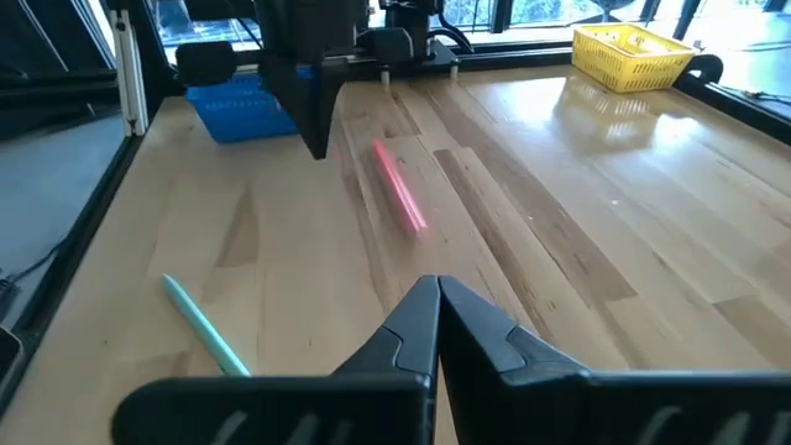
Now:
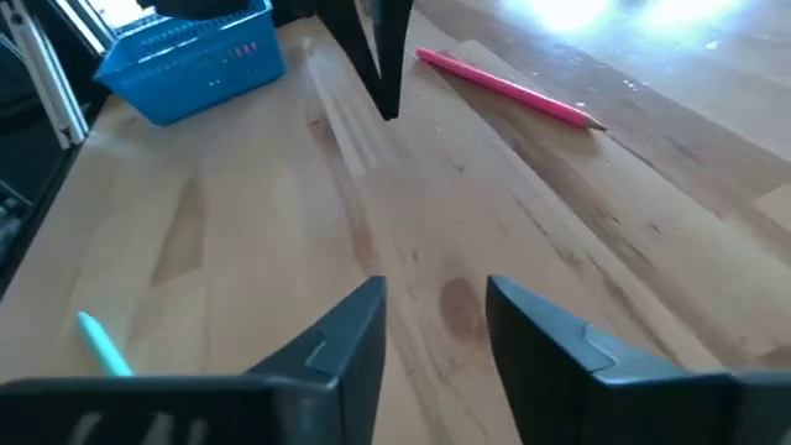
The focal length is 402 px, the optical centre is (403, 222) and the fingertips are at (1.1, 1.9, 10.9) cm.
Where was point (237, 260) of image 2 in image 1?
[285, 263]
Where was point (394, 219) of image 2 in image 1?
[399, 264]
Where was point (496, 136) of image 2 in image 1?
[473, 225]
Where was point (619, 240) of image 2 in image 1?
[533, 309]
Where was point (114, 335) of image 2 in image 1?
[191, 297]
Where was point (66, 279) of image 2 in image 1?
[143, 247]
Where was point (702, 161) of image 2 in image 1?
[589, 273]
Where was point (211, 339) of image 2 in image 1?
[267, 315]
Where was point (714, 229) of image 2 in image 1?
[585, 315]
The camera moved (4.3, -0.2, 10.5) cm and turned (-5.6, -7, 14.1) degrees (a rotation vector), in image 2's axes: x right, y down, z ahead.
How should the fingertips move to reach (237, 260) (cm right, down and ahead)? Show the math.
In image 1: (285, 263)
Lens distortion: small
With the camera's turn undone = (285, 263) rotated by (5.6, 7, -14.1) degrees = (345, 244)
Shift in x = 345 − 237 = 108 px
Pixels from centre = 345 − 403 = -58 px
Depth = (focal length × move right − pixels from centre × move ahead) / shift = (402 × 4.3 − (-58) × 10.5) / 108 = (1728.6 − (-609)) / 108 = 2337.6 / 108 = 21.6 cm
Right of the camera = (x − centre x) × depth / focal length = (237 − 403) × 21.6 / 402 = -8.9 cm
Down from the camera = (y − centre y) × depth / focal length = (260 − 222) × 21.6 / 402 = 2.0 cm
Offset = (right, down, depth) − fingertips = (-8.9, 2.0, 21.6) − (1.1, 1.9, 10.9) = (-10.0, 0.1, 10.7) cm
If I closed now, would that point be between the fingertips? no
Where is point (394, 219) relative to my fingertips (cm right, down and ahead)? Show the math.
In image 1: (399, 264)
Lens distortion: small
With the camera's turn undone = (399, 264) rotated by (5.6, 7, -14.1) degrees = (453, 219)
Shift in x = 453 − 394 = 59 px
Pixels from centre = 453 − 403 = 50 px
Depth = (focal length × move right − pixels from centre × move ahead) / shift = (402 × 4.3 − 50 × 10.5) / 59 = (1728.6 − 525) / 59 = 1203.6 / 59 = 20.4 cm
Right of the camera = (x − centre x) × depth / focal length = (394 − 403) × 20.4 / 402 = -0.5 cm
Down from the camera = (y − centre y) × depth / focal length = (219 − 222) × 20.4 / 402 = -0.2 cm
Offset = (right, down, depth) − fingertips = (-0.5, -0.2, 20.4) − (1.1, 1.9, 10.9) = (-1.6, -2.1, 9.5) cm
If I closed now, would that point be between the fingertips? no
